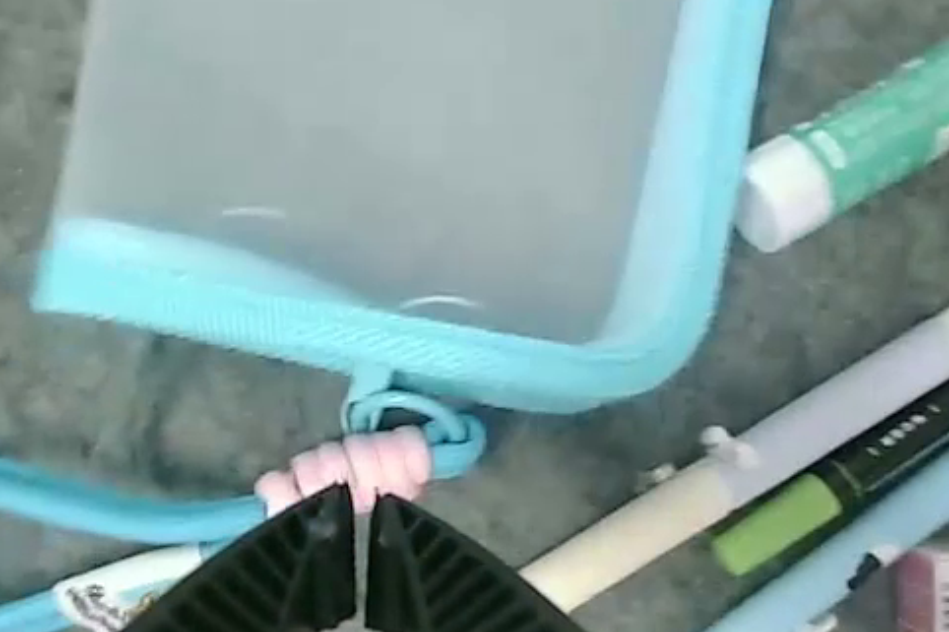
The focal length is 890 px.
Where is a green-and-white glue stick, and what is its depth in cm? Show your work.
Position in the image: (904, 111)
Edge pixels: (874, 83), (923, 166)
Size in the image = √((923 − 874)² + (166 − 83)²) = 96 px
Actual size ≈ 1.9 cm
Depth = focal length × actual size / size in the image = 890 × 1.9 / 96 = 17.6 cm
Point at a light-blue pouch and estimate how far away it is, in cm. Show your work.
Position in the image: (394, 123)
Edge pixels: (86, 45), (737, 173)
Size in the image = √((737 − 86)² + (173 − 45)²) = 663 px
Actual size ≈ 13.2 cm
Depth = focal length × actual size / size in the image = 890 × 13.2 / 663 = 17.7 cm
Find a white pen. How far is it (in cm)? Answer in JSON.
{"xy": [766, 475], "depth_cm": 18.2}
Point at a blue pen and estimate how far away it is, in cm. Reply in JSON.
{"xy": [825, 593], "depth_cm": 18.3}
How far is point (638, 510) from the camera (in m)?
0.184
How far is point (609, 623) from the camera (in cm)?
18.9
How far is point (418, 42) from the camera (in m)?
0.184
